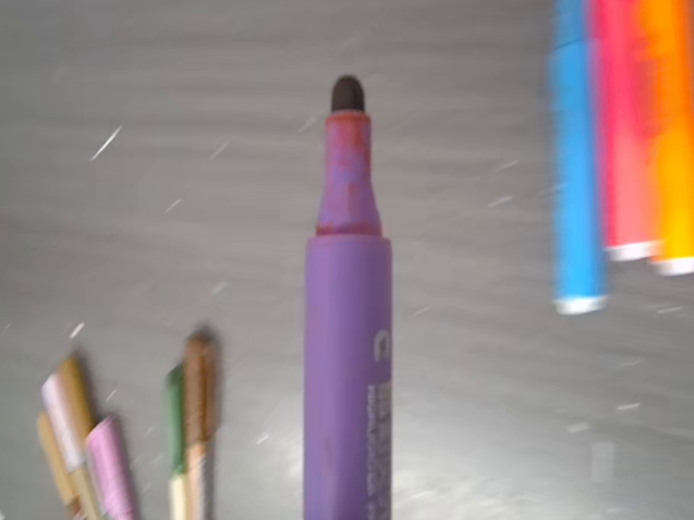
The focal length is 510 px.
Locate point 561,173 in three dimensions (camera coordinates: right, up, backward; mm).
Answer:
(90, 33, -213)

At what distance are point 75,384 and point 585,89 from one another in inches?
13.46

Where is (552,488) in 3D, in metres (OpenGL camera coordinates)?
(0.093, -0.097, -0.227)

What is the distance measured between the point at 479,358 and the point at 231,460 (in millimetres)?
162

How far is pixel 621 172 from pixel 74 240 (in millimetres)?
329

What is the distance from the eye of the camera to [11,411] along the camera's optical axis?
39.3 centimetres

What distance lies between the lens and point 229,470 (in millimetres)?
305

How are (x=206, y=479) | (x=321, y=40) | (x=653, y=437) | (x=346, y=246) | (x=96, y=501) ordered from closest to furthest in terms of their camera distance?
1. (x=346, y=246)
2. (x=653, y=437)
3. (x=321, y=40)
4. (x=206, y=479)
5. (x=96, y=501)

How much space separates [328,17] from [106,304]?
0.222 meters

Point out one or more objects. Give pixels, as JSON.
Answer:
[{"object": "purple pen", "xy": [347, 372]}]

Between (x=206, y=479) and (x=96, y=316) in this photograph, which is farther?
(x=96, y=316)

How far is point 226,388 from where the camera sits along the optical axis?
0.990ft

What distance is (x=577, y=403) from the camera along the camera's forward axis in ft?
0.726

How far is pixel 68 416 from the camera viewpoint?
34.4cm

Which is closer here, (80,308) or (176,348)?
(176,348)

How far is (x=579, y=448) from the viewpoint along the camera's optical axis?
222 mm

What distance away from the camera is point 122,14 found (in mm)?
320

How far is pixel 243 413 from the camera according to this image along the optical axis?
29.8cm
